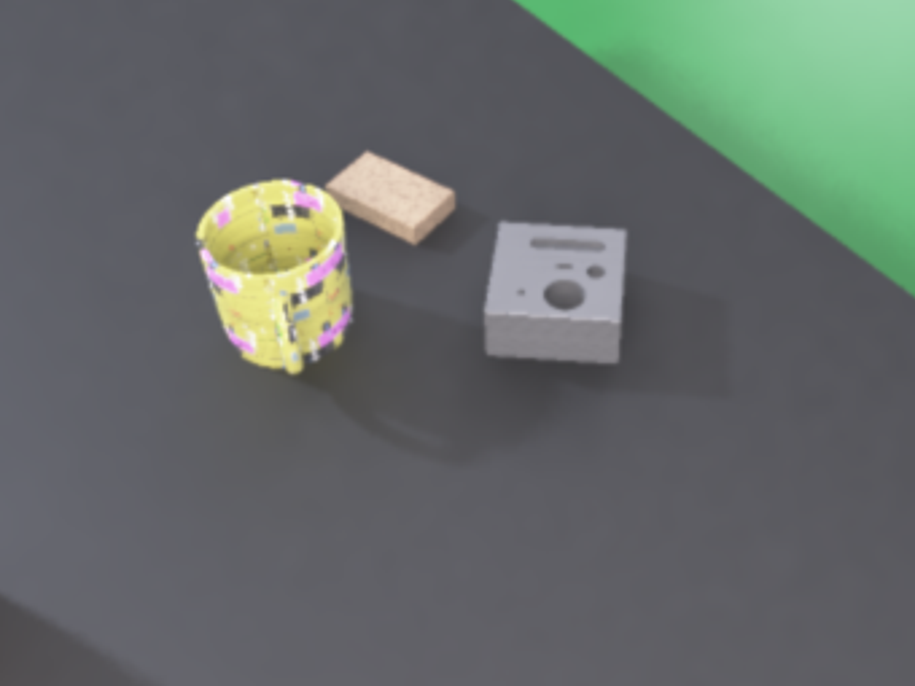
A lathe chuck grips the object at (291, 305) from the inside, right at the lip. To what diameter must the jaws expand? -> 76 mm
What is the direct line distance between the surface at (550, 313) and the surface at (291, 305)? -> 147 mm
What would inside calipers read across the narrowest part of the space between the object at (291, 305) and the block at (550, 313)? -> 84 mm
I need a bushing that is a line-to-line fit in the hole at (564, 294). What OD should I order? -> 25 mm
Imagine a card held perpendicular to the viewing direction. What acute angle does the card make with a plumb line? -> 48 degrees
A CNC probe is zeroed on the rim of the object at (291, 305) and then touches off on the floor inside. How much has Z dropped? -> 76 mm
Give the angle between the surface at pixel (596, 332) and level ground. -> 88 degrees
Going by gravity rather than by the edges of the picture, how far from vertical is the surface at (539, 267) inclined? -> 90 degrees
